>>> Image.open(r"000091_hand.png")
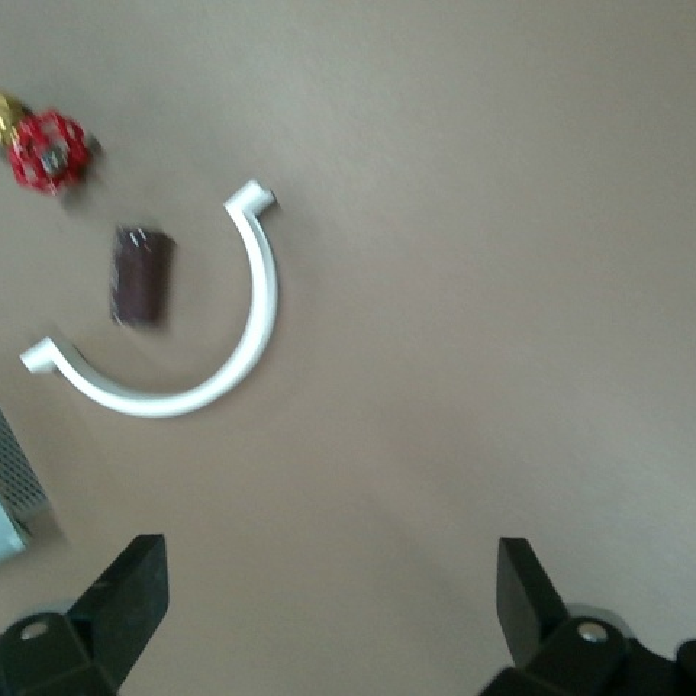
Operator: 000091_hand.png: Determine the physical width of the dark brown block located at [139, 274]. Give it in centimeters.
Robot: 3.7
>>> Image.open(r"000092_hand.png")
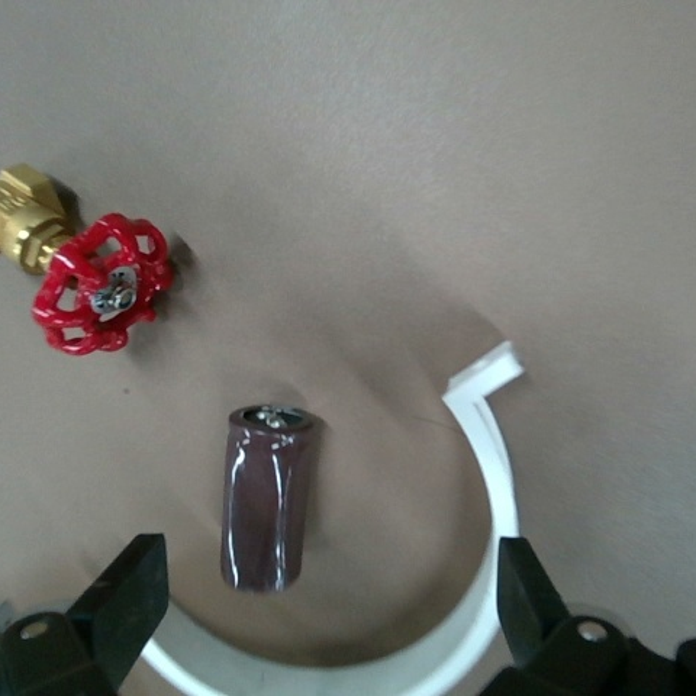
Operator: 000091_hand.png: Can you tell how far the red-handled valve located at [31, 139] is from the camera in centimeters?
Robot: 32.7
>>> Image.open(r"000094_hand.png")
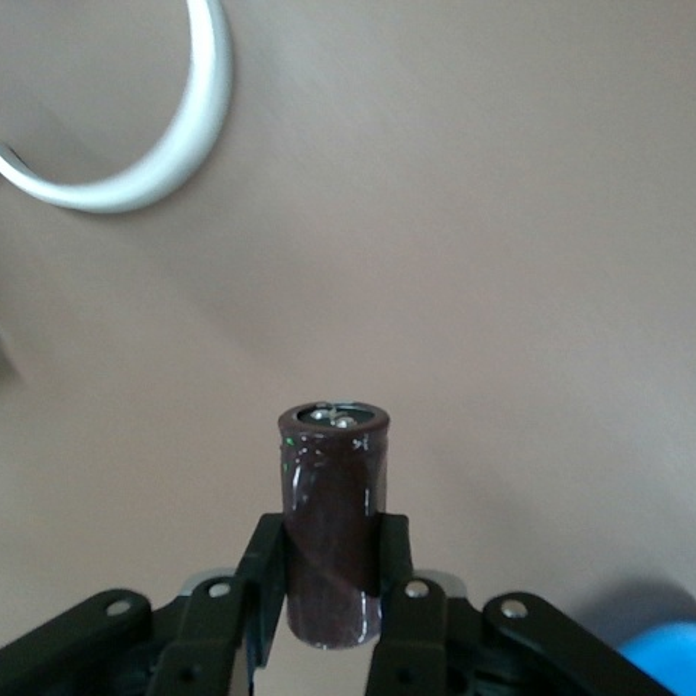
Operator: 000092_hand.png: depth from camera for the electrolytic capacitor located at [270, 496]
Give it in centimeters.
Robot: 19.3
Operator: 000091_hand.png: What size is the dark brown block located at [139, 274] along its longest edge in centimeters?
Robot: 6.3
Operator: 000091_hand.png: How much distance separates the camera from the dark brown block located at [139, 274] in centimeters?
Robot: 35.2
